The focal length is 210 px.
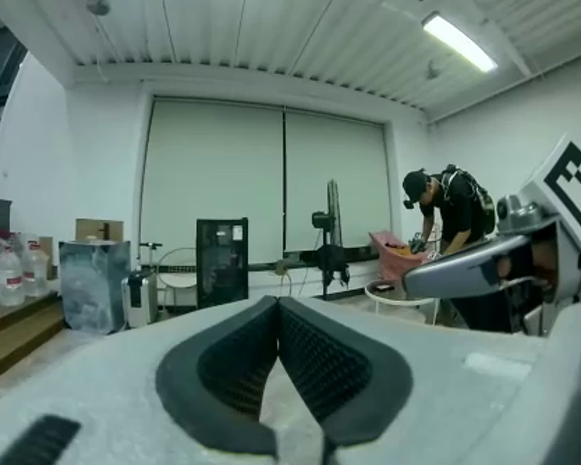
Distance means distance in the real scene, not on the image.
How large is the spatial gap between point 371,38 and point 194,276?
11.065 feet

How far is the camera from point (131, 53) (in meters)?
1.53

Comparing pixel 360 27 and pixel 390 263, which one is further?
pixel 390 263

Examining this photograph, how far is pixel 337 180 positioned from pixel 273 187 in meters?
0.98

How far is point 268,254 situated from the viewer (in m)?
2.75

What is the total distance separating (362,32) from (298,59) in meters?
0.84

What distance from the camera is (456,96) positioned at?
2564mm

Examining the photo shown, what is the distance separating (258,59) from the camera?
201.8cm

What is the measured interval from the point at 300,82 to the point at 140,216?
274.5 cm

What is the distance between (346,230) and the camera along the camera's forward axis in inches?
120.71

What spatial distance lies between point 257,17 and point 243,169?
175.6 cm

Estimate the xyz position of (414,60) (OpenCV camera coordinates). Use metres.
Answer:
(1.643, -2.090, 1.906)

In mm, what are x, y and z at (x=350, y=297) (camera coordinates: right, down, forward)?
(814, 896, 2848)

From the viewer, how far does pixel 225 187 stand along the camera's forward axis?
249.2cm

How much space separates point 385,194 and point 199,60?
337.5 cm

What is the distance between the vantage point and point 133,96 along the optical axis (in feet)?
5.93

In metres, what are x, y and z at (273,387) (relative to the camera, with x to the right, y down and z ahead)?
(-0.093, 1.024, 1.260)

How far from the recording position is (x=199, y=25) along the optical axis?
1374mm

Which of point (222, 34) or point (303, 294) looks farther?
point (303, 294)

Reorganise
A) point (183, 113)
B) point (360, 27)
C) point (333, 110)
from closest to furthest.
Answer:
1. point (360, 27)
2. point (183, 113)
3. point (333, 110)

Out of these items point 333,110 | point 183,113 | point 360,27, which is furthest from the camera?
point 333,110

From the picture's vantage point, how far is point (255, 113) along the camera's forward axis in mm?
2539

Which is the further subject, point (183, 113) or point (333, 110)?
point (333, 110)
